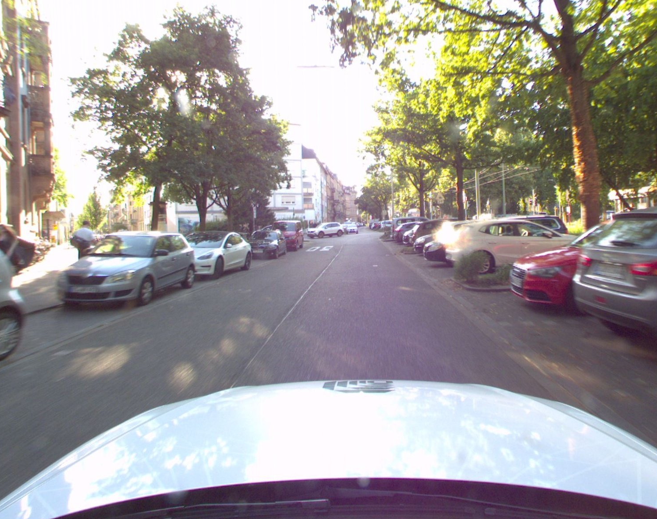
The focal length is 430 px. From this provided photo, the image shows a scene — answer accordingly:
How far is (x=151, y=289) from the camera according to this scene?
9.39 m

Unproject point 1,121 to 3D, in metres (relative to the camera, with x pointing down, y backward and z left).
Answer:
(-3.69, -11.69, 8.69)

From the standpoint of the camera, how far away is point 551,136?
51.0 feet

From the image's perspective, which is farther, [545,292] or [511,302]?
[511,302]

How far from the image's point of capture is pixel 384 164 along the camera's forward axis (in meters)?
36.2

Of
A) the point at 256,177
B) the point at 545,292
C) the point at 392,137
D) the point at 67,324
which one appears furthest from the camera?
the point at 256,177

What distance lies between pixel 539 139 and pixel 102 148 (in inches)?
807

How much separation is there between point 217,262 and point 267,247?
8.37 m

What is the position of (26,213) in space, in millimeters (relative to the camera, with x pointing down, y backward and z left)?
(-2412, -22678, 15289)

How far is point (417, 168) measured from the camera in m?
32.5

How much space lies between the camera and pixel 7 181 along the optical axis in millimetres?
18811

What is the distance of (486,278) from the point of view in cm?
940

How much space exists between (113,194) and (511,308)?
30285 mm

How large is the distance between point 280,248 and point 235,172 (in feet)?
23.4

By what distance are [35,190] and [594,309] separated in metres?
27.3

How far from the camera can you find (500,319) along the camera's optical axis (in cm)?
626

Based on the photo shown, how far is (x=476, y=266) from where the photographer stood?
31.0 ft

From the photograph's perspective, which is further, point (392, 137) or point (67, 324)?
point (392, 137)

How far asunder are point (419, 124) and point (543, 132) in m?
6.17

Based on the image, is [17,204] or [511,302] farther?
[17,204]

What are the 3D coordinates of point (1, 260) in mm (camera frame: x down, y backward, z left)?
(-11, -5549, 3997)

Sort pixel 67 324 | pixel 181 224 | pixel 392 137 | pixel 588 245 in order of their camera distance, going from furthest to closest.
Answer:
pixel 181 224 → pixel 392 137 → pixel 67 324 → pixel 588 245

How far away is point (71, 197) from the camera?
4692 centimetres
